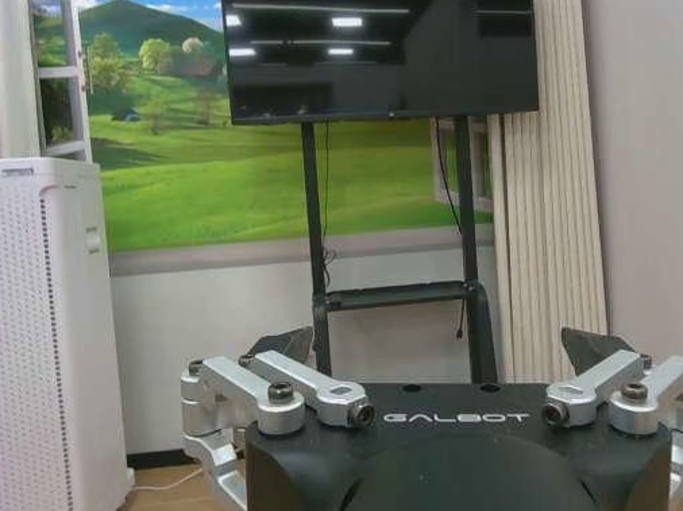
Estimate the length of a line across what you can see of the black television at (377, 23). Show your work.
True size ≈ 96.2 cm
Edge pixels: (224, 29), (533, 18)
Size in the image = √((533 - 224)² + (29 - 18)²) = 309 px
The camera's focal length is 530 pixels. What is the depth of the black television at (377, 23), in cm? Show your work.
Distance = focal length · true size / size in the image = 530 · 96.2 / 309 = 165.0 cm
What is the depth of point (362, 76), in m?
1.635
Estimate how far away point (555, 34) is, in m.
1.801
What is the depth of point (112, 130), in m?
1.792
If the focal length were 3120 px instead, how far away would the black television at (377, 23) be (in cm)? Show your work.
Distance = focal length · true size / size in the image = 3120 · 96.2 / 309 = 971.3 cm
